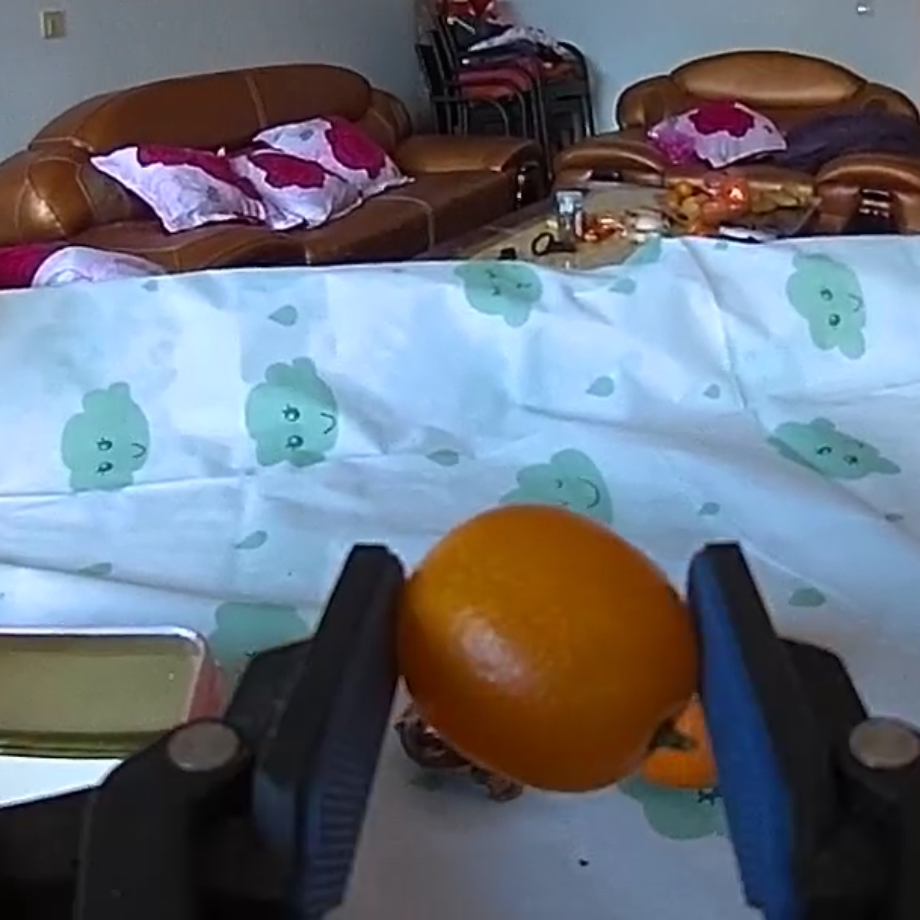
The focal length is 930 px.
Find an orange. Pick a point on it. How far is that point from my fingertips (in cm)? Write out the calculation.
Where the fingertips would meet: at (544, 578), depth ≈ 13.1 cm
Orange: at (541, 636), depth ≈ 10.3 cm
Forward = object depth - fingertip depth = 10.3 - 13.1 = -2.8 cm
Right of the fingertips ≈ 0.0 cm
Down from the fingertips ≈ 0.0 cm
Straight-line distance = √(forward² + right² + down²) = √((-2.8)² + 0.0² + 0.0²) = 2.8 cm
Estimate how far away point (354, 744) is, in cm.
8.9
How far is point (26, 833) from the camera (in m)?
0.07
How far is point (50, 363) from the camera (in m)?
0.41
